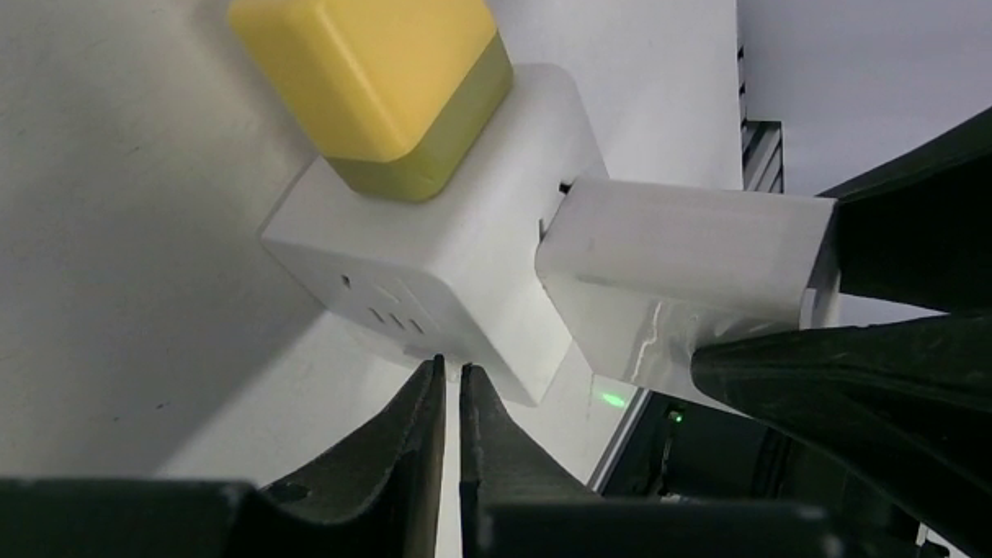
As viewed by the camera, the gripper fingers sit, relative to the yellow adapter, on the right.
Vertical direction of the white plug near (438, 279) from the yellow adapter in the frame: down
